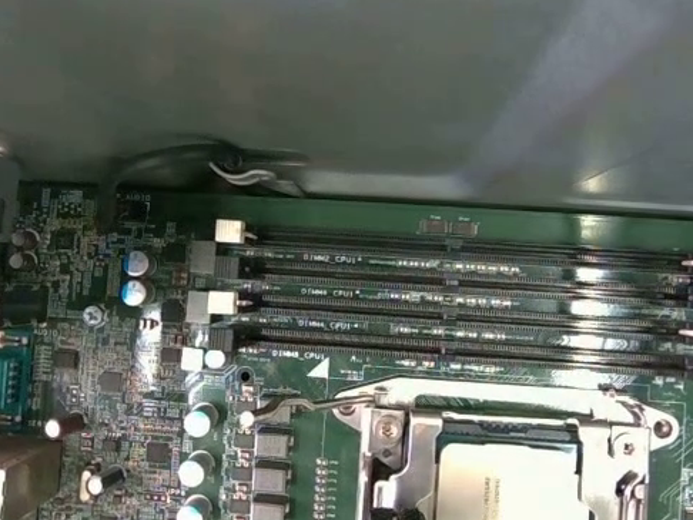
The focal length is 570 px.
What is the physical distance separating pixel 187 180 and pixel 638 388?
148 millimetres

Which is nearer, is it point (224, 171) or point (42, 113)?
point (42, 113)

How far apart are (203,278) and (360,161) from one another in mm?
67

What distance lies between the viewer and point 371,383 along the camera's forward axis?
17.1 centimetres

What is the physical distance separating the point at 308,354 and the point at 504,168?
0.081m

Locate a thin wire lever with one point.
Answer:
[305,406]

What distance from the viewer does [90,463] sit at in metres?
0.174

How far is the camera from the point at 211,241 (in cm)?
17.5

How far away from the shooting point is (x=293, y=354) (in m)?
0.173

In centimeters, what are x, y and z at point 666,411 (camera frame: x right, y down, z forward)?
(9.6, 4.5, 16.9)

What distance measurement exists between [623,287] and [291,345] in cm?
10.1

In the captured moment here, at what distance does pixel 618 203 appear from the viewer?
16.4 cm

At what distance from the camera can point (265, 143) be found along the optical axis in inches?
5.13

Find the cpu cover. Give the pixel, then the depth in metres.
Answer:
(417, 465), 0.163 metres

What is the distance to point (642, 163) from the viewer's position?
0.120m

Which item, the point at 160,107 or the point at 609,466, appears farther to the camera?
the point at 609,466

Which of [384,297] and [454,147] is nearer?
[454,147]

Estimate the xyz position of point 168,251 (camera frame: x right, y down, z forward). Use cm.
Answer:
(-5.6, -0.3, 17.7)

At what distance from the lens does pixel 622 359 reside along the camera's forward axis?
0.168 m
